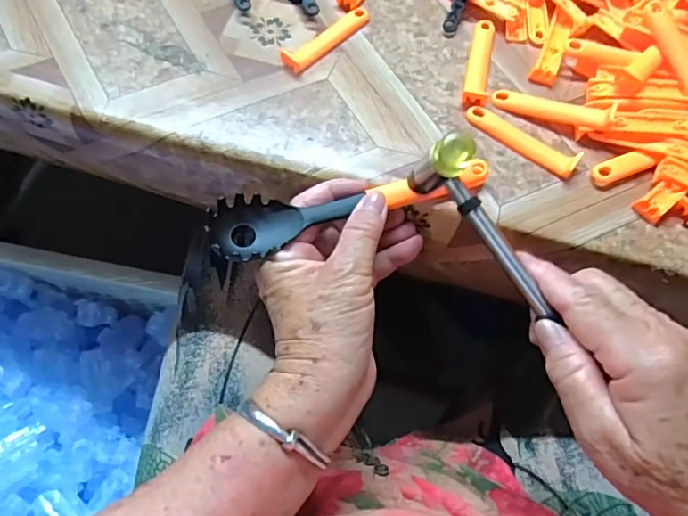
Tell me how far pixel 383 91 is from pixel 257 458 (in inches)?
9.65

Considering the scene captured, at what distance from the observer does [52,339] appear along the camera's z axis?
1.972ft

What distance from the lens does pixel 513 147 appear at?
13.92 inches

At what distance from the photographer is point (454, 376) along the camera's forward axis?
89.7cm

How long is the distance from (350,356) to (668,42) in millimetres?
296

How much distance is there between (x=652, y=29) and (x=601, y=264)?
165mm

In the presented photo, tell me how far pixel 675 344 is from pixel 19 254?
63.9 centimetres

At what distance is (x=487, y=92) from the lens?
371mm

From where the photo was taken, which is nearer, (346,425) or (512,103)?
(346,425)

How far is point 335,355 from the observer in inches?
10.81

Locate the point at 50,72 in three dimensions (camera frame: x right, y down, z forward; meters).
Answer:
(-0.197, -0.125, 0.359)

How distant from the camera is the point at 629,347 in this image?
241mm

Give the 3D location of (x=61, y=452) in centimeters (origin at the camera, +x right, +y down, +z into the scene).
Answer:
(-29.9, 20.5, 55.8)

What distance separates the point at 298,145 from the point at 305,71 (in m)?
0.060

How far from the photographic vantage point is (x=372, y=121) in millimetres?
357

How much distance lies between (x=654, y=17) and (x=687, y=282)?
179mm

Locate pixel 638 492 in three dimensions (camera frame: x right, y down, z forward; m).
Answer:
(0.128, 0.102, 0.240)

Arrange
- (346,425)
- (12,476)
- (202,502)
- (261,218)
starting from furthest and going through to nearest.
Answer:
1. (12,476)
2. (261,218)
3. (346,425)
4. (202,502)

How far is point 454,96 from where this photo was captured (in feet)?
1.216

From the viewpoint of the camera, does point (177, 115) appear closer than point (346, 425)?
No

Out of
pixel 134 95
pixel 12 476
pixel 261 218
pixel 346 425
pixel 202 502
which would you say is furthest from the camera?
pixel 12 476

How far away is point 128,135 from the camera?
35.0 centimetres

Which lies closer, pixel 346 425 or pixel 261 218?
pixel 346 425
